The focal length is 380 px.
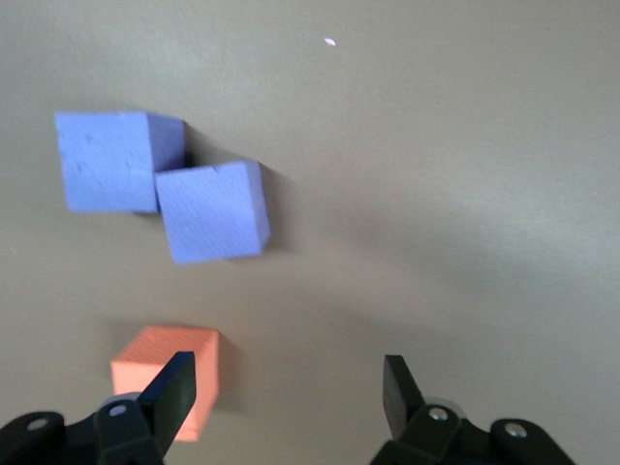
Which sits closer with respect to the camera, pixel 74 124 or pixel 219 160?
pixel 74 124

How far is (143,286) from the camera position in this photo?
31.6 cm

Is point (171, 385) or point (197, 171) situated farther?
point (197, 171)

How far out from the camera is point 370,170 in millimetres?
291

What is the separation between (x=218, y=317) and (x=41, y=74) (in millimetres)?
231

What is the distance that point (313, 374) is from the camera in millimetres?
331

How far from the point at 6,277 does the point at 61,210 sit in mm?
80

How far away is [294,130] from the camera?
0.285 m

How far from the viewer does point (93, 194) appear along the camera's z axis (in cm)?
23.9

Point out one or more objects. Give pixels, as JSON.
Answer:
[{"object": "loose orange cube", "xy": [160, 363]}]

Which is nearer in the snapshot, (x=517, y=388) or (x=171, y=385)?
(x=171, y=385)

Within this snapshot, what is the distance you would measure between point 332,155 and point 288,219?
6.1cm

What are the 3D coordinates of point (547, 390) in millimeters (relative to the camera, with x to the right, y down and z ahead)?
(209, 137, 331)

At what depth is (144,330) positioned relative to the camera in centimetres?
31.5

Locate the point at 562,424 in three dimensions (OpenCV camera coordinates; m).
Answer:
(0.227, 0.171, 0.338)

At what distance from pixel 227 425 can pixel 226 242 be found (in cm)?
20.0

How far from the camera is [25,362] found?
33.4 centimetres

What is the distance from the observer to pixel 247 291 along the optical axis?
12.41 inches
